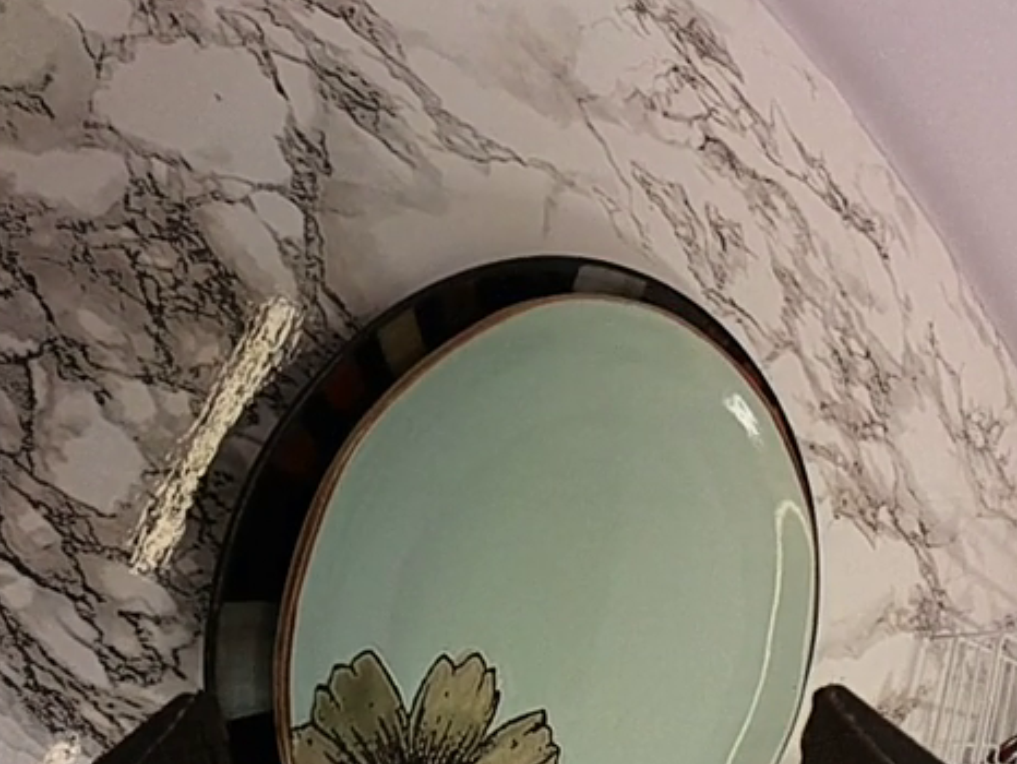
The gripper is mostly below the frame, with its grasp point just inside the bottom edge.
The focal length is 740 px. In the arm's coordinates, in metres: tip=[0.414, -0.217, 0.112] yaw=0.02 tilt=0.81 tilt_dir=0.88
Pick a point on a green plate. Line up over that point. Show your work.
Green plate: pixel (546, 631)
Going straight down, the gripper lands at: (322, 635)
Gap right in the image ≈ 0.072 m
Gap up in the image ≈ -0.010 m
Image right, in the arm's axes = (cos(yaw), sin(yaw)) = (cos(0.02), sin(0.02)) = (1.000, 0.020)
Image up, in the arm's axes = (-sin(yaw), cos(yaw)) = (-0.020, 1.000)
Move = gap right · image right + gap up · image up = 0.072 · (1.000, 0.020) + (-0.010) · (-0.020, 1.000) = (0.072, -0.009) m
Target = tip + move = (0.414, -0.217) + (0.072, -0.009) = (0.486, -0.226) m
Distance to move = √(0.072² + (-0.009)²) = 0.073 m
Lined up before moving (within 0.02 m)? 0.073 ≥ 0.02, so no
